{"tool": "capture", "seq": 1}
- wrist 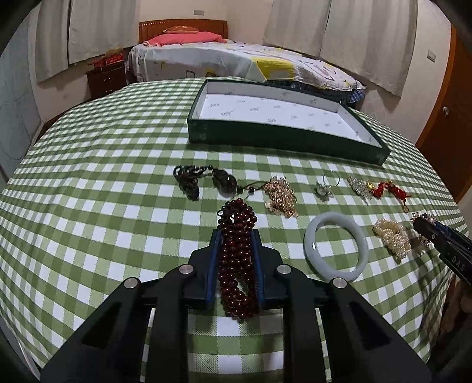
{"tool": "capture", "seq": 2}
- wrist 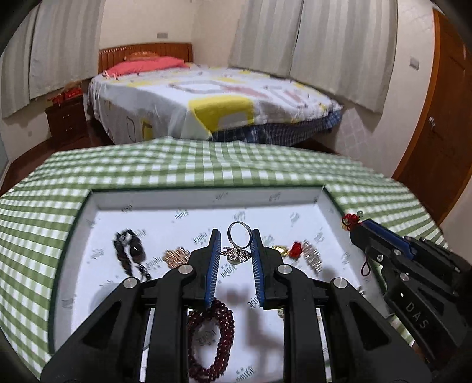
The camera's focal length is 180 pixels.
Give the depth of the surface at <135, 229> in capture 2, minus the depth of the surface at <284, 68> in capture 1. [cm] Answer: -38 cm.
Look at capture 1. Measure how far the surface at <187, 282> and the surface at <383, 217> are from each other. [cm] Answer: 23 cm.
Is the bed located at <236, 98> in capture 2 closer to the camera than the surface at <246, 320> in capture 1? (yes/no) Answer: No.
